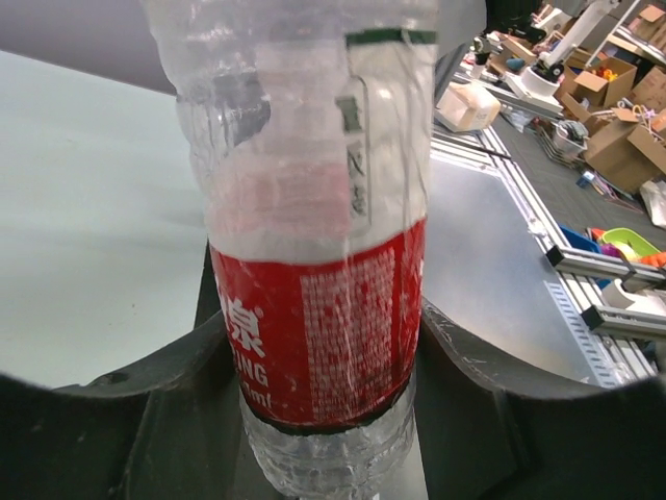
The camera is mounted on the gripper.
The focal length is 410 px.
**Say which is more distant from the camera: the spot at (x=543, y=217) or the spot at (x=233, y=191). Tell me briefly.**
The spot at (x=543, y=217) is further away.

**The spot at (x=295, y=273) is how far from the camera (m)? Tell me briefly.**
Roughly 0.079 m.

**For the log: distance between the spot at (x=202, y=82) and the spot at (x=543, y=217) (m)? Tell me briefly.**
Best guess: 0.827 m.

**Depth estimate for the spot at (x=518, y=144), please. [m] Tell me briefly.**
I'd estimate 3.349 m.

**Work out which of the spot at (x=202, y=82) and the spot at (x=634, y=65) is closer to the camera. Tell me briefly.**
I'd say the spot at (x=202, y=82).

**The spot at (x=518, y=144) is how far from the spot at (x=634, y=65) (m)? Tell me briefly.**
Best guess: 1.451 m.

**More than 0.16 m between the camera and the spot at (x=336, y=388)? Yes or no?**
No

